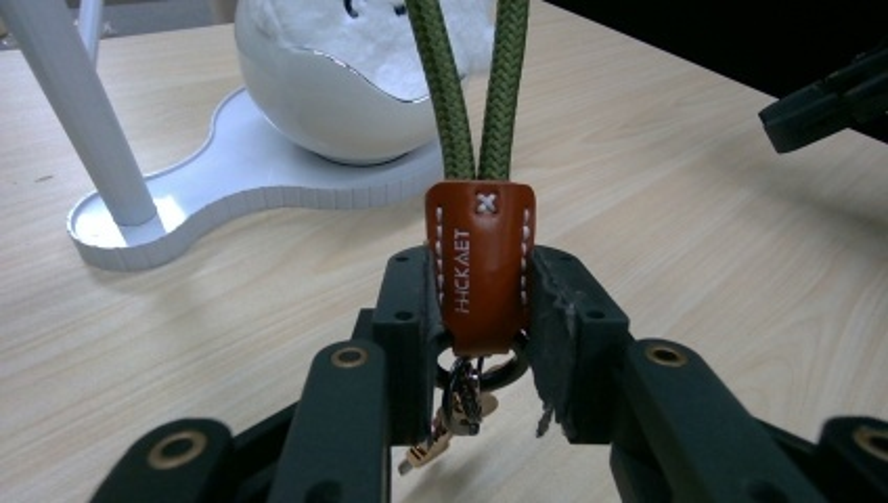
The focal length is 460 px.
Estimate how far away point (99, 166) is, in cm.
20.3
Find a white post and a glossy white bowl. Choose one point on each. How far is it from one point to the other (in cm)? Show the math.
White post: pixel (128, 202), depth ≈ 21.8 cm
Glossy white bowl: pixel (338, 116), depth ≈ 23.1 cm
Offset across the image ≈ 10.9 cm
Depth offset = 23.1 − 21.8 = 1.3 cm
Total distance = √(offset across the image² + depth offset²) = √(10.9² + 1.3²) = 11.0 cm
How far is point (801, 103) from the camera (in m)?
0.304
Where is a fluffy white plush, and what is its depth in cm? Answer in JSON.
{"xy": [367, 40], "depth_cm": 23.4}
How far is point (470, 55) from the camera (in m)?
0.255
